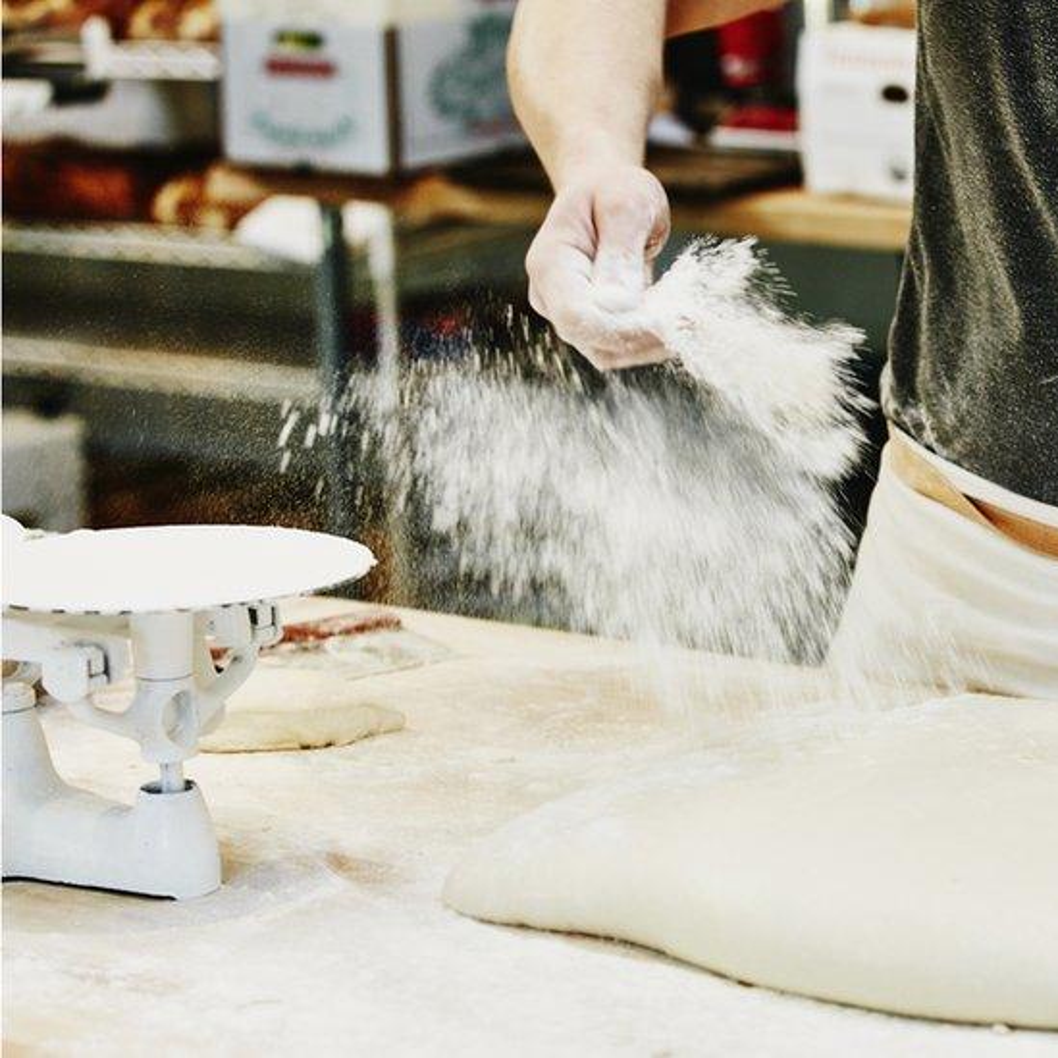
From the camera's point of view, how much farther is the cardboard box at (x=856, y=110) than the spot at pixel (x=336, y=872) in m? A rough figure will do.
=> 1.5 metres
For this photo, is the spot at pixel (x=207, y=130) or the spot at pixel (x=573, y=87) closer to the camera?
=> the spot at pixel (x=573, y=87)
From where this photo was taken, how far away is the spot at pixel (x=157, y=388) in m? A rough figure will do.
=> 4.0 metres
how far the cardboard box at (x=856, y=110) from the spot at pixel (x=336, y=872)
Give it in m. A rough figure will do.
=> 1.6 metres
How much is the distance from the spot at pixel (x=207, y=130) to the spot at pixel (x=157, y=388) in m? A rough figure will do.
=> 0.3 metres
